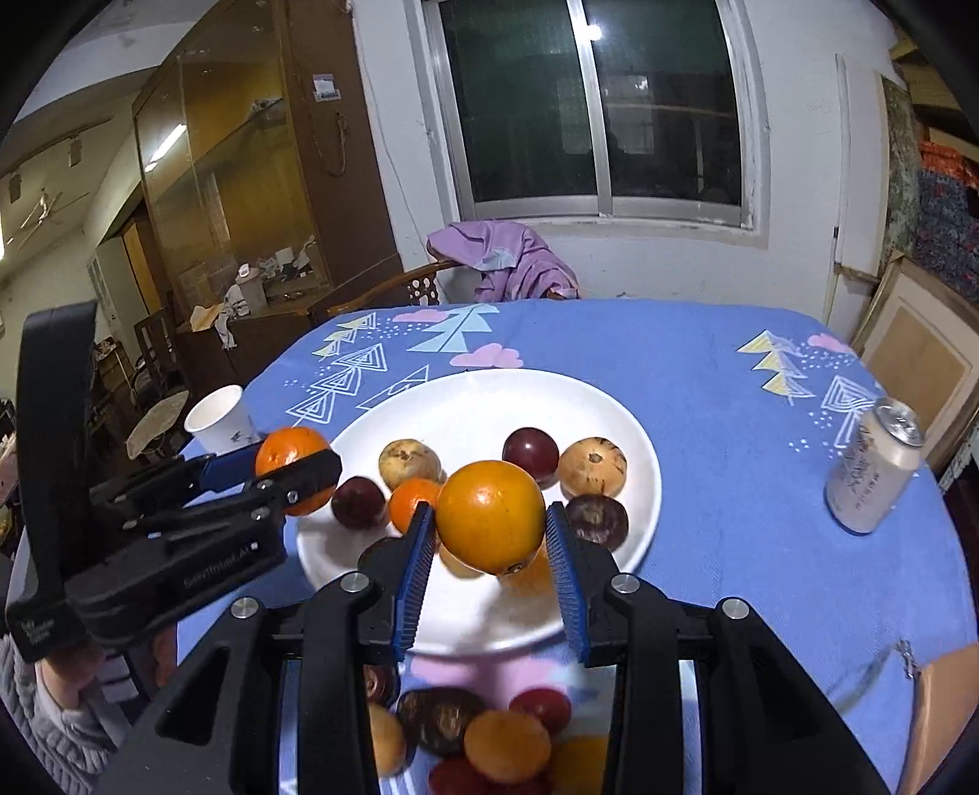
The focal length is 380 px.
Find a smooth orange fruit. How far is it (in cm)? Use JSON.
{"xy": [490, 515], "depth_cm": 11.2}
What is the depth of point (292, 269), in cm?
137.1
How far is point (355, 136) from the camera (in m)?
0.99
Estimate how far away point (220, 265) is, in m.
1.36
